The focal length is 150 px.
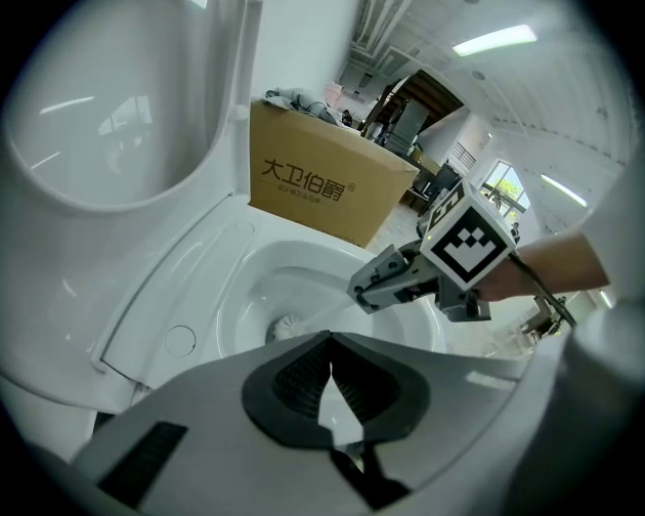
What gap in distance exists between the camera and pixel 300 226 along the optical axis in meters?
0.33

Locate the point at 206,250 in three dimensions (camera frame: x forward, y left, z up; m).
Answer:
(0.180, 0.157, 0.010)

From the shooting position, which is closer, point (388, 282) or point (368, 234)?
point (388, 282)

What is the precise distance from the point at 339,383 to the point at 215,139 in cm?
27.9

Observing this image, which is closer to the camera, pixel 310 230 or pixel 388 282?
pixel 388 282

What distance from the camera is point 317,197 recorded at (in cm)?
63.8

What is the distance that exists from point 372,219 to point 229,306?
2.198 feet

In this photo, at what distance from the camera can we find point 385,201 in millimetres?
629

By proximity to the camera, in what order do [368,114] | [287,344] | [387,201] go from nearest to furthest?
[287,344] < [387,201] < [368,114]

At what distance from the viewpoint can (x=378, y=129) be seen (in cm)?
305.7

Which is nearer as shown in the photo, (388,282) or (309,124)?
(388,282)

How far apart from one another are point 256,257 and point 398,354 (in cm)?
24.6

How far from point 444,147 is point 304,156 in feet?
13.01

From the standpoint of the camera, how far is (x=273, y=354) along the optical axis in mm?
70

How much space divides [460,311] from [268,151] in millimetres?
710

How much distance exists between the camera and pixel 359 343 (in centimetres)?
8.8

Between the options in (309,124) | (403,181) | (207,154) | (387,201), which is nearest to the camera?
(207,154)

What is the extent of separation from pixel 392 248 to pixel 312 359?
17.2 centimetres

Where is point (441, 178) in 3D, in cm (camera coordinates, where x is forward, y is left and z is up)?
(275.0, -271.7, 180.3)

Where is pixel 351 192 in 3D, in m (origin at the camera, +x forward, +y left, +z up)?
(0.614, -0.123, 0.275)

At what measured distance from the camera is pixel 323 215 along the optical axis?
0.70 metres

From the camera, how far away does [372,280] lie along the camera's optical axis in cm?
21.0

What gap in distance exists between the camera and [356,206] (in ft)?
2.15
